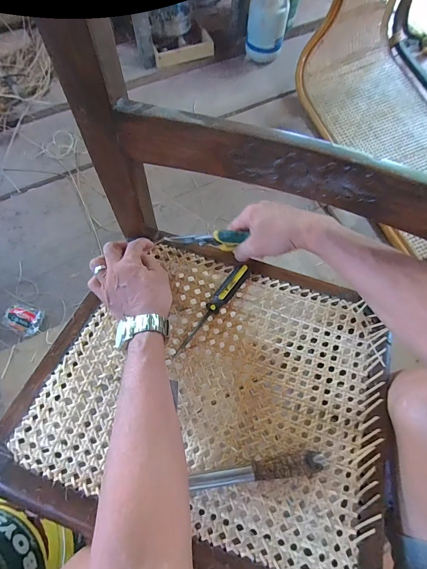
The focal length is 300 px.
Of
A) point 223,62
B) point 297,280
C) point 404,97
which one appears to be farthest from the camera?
point 223,62

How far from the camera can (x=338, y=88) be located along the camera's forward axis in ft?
3.823

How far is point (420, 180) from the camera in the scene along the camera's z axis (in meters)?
0.266

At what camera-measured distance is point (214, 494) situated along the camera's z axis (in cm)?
35.7

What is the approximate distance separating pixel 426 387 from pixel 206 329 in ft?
0.902

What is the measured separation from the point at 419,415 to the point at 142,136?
433 mm

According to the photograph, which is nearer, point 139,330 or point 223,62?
point 139,330

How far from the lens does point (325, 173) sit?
29.7 centimetres

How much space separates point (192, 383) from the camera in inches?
15.93

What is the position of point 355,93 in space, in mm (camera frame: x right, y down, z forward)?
(544, -732, 1156)

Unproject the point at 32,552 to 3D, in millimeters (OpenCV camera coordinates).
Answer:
(-313, 464, 524)

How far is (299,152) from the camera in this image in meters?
0.288

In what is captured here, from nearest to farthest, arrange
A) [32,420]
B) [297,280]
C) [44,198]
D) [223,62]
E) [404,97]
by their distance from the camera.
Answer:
[32,420] < [297,280] < [44,198] < [404,97] < [223,62]

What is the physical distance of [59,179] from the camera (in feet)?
3.419

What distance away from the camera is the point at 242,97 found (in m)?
1.238

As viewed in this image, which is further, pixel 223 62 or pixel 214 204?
pixel 223 62

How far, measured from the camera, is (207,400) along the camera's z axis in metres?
0.397

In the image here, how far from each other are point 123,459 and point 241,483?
166mm

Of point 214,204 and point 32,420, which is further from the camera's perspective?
point 214,204

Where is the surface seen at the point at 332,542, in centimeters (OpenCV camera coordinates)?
(13.6, 29.4, 34.4)

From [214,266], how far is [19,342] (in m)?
0.679

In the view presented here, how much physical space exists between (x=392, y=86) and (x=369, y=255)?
3.975 feet

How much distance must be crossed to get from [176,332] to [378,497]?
0.319m
